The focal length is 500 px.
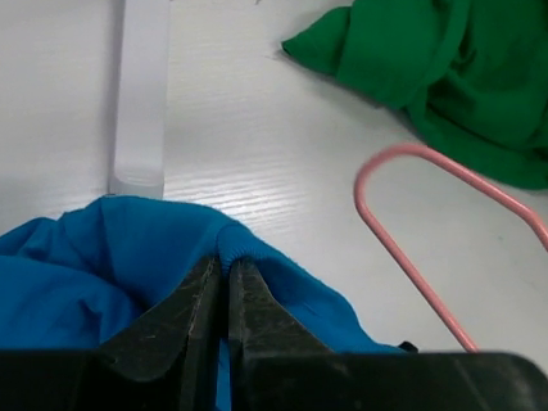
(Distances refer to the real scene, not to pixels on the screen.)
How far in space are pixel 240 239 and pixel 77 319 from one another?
13.0 centimetres

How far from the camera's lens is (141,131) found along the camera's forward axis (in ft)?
0.972

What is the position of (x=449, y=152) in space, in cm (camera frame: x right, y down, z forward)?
(14.2, -4.3, 41.4)

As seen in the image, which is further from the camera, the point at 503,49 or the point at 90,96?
the point at 503,49

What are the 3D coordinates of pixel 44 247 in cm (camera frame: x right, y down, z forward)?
(-11.1, 2.0, 23.6)

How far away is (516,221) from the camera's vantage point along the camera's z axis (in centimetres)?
42.6

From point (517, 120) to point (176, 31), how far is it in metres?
0.276

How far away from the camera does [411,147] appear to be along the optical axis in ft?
1.296

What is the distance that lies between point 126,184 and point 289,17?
201 millimetres

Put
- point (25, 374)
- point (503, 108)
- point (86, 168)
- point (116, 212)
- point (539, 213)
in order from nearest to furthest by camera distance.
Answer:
1. point (25, 374)
2. point (116, 212)
3. point (86, 168)
4. point (503, 108)
5. point (539, 213)

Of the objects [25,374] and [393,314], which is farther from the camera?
[393,314]

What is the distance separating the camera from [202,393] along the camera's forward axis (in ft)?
0.287

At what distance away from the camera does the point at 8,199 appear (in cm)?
27.1

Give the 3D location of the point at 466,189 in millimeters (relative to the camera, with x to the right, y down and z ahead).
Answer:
(155, -13, 414)

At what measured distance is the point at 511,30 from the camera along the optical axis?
0.417 m

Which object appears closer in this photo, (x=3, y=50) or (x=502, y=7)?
(x=3, y=50)

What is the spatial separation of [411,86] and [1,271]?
29.0cm

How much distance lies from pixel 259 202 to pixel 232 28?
0.442ft

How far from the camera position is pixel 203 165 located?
1.072ft

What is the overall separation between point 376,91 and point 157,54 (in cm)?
16.2

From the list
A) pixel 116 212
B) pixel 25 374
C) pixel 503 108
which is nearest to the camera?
pixel 25 374

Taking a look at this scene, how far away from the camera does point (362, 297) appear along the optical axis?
344 millimetres

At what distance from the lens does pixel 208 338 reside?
0.097 meters
